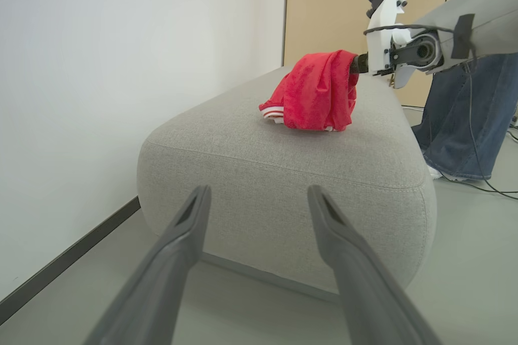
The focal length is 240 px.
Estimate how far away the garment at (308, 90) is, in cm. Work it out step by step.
Real span ≈ 11.6 cm
Opposite edges: (305, 129), (311, 54)
Span in pixels = √((311 − 305)² + (129 − 54)²) = 75 px
Distance = focal length × real span ÷ span in pixels = 240 × 11.6 ÷ 75 = 37.1 cm
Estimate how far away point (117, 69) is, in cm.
61.9
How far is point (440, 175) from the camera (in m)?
0.91
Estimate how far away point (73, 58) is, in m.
0.51
